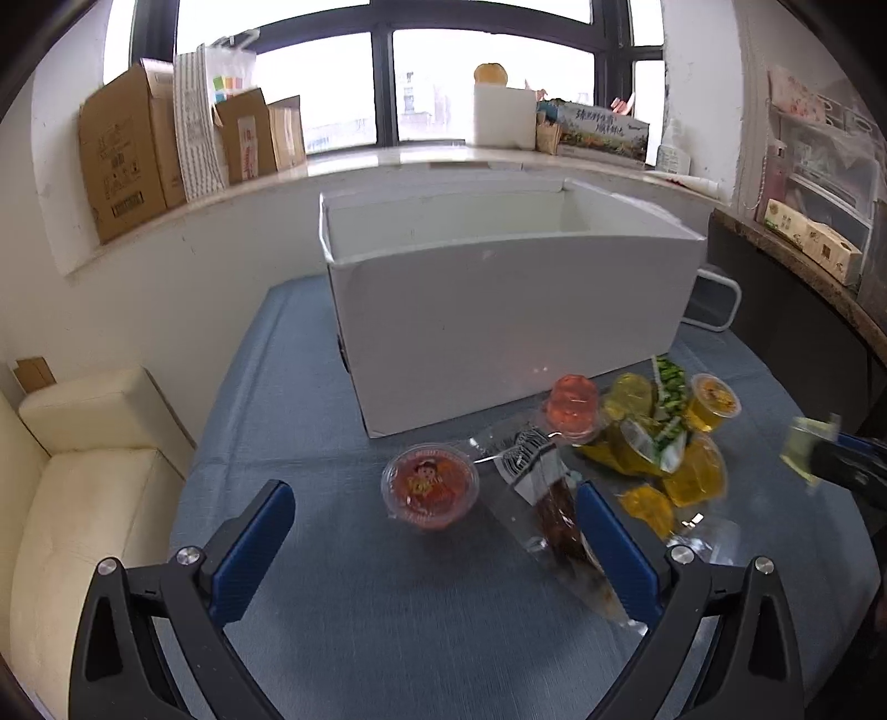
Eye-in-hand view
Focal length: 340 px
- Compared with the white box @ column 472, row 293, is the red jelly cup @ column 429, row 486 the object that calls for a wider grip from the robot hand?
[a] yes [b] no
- [b]
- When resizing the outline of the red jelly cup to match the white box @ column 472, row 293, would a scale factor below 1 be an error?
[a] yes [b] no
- [a]
